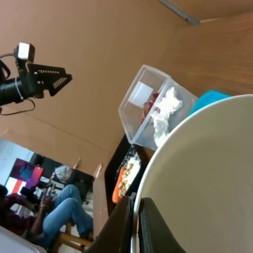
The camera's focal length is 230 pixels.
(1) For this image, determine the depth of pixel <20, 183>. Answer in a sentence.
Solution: From where the picture was taken, pixel <20, 183> is about 10.4 feet away.
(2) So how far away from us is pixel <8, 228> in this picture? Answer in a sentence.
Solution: The z-distance from the camera to pixel <8, 228> is 6.7 feet.
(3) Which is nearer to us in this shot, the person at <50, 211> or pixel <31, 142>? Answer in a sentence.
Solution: Between pixel <31, 142> and the person at <50, 211>, the nearer to the camera turns out to be pixel <31, 142>.
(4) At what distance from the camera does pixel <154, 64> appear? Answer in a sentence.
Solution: The picture puts pixel <154, 64> at a depth of 3.3 feet.
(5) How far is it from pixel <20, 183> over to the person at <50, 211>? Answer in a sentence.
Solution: Pixel <20, 183> and the person at <50, 211> are 4.0 feet apart.
